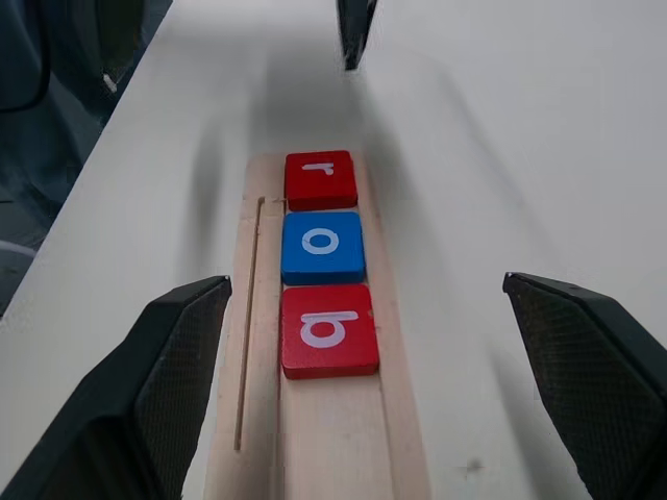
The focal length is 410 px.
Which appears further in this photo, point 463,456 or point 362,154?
point 362,154

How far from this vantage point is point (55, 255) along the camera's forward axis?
0.600 feet

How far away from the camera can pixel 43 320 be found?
0.163 metres

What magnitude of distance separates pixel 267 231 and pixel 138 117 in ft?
0.463

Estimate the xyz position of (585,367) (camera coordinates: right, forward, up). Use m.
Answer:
(0.046, 0.073, -0.021)

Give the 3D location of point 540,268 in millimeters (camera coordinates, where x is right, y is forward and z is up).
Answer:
(89, 172, -8)

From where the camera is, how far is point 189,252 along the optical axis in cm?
17.9

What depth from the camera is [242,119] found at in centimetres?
24.7

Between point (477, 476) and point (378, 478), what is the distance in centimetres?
3.2

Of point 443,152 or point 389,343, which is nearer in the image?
point 389,343

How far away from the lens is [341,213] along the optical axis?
170 millimetres

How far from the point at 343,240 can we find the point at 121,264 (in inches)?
3.88

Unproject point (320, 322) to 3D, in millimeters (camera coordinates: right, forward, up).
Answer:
(-3, 138, -24)

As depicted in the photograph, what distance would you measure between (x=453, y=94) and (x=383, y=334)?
187mm

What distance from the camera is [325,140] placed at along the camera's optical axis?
0.230 meters

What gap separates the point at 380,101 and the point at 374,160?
6.2 centimetres

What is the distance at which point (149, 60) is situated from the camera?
0.298 m

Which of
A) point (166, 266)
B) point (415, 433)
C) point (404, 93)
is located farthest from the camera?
point (404, 93)

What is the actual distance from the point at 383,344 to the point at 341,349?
0.017 metres

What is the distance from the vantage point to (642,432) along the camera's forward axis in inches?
2.37

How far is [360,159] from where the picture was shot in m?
0.217

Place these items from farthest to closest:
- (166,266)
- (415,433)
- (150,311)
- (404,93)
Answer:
(404,93) > (166,266) > (415,433) > (150,311)

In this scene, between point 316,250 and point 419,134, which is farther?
point 419,134
